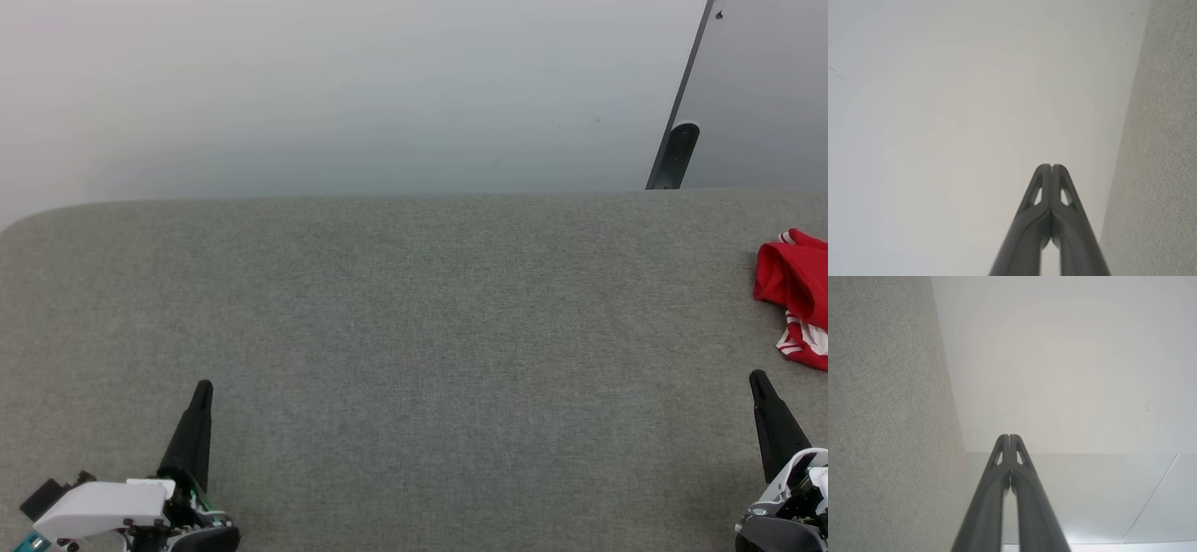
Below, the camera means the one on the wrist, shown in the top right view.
Prompt: Is the spot at pixel (x=1142, y=233) at a shallower depth than the spot at pixel (x=886, y=166)?
Response: yes

Prompt: From where this photo was taken, how far away is the spot at pixel (x=861, y=114)? A rough figure will do.
Response: 59 cm

Prompt: distance camera the spot at pixel (x=867, y=72)
A rough figure will do.
Response: 56 cm

Prompt: Is distance camera to the spot at pixel (x=908, y=167) smaller than 90 cm?
Response: yes

Prompt: Is distance camera to the spot at pixel (x=923, y=171) smaller than 100 cm?
Response: yes

Prompt: the depth at the spot at pixel (x=875, y=172)? A rough figure will do.
Response: 65 cm

